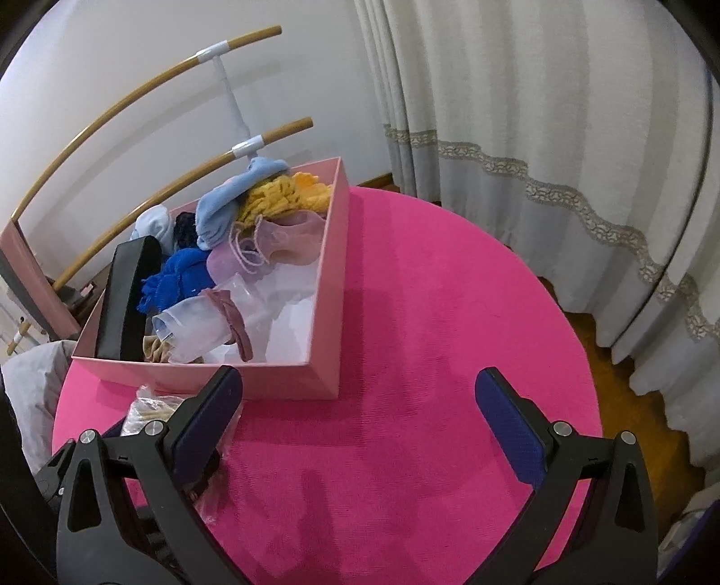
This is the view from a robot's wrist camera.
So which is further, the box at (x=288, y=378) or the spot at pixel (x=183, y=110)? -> the spot at pixel (x=183, y=110)
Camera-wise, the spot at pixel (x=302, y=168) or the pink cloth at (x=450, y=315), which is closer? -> the pink cloth at (x=450, y=315)
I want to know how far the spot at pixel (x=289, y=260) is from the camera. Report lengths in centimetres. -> 22.2 cm
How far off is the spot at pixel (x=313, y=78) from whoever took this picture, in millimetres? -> 1133 mm
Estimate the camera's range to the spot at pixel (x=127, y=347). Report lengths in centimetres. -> 18.2 cm
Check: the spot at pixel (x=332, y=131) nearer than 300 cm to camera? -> yes
